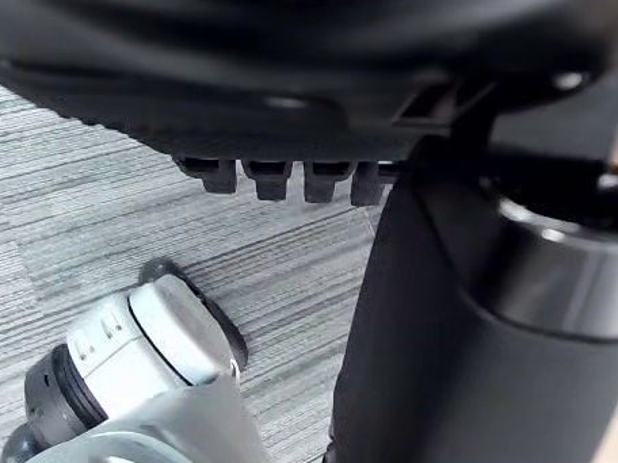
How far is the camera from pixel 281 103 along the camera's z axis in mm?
51

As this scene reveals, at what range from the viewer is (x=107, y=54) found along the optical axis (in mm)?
46

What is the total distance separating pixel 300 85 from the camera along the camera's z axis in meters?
0.048

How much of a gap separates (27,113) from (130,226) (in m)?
0.195

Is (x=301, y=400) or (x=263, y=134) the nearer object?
(x=263, y=134)

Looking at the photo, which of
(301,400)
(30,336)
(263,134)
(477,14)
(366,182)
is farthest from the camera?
(301,400)

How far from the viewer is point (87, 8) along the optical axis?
0.135 ft

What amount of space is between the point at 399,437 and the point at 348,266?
577 millimetres

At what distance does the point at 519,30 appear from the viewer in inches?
1.66

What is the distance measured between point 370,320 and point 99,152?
57.1cm

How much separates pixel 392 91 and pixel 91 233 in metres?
0.564

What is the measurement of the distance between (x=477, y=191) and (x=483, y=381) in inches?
0.84

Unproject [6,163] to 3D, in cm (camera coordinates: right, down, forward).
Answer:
(-38.5, -8.7, 50.4)

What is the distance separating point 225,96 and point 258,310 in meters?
0.551

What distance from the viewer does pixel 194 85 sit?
0.049 metres

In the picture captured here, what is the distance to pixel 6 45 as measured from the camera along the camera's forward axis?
52 millimetres

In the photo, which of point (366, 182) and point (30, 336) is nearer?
point (366, 182)

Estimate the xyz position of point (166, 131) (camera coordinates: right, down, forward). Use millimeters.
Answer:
(-24, -17, 66)

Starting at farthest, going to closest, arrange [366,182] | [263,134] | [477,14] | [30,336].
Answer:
[30,336] → [366,182] → [263,134] → [477,14]

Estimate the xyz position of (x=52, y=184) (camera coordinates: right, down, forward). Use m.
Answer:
(-0.334, -0.061, 0.518)

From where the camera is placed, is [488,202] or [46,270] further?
[46,270]

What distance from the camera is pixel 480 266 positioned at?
0.044 meters

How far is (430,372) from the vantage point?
5.0cm
